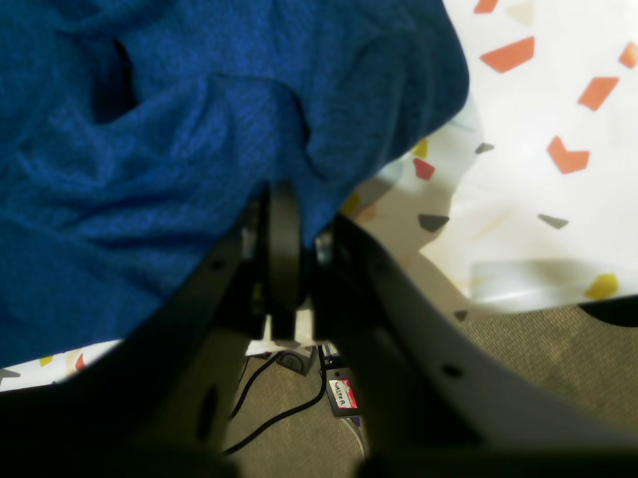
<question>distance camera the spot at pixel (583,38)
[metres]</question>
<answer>0.112</answer>
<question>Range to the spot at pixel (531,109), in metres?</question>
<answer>0.119</answer>
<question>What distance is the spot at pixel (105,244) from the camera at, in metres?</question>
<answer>0.144</answer>
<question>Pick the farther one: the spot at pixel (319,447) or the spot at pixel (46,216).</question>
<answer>spot at pixel (319,447)</answer>
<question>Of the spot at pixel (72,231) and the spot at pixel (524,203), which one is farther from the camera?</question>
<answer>spot at pixel (72,231)</answer>
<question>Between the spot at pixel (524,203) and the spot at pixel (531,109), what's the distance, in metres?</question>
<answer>0.030</answer>
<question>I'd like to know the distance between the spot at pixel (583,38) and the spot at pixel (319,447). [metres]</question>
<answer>1.028</answer>
